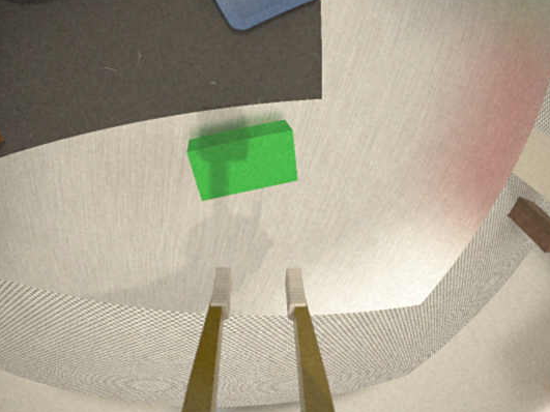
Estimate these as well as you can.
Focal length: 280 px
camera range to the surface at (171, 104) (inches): 8.5
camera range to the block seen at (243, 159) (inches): 9.1
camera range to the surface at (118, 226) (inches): 10.8
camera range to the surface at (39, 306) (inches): 62.1
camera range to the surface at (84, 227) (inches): 10.5
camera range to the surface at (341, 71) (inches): 9.0
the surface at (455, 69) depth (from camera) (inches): 9.6
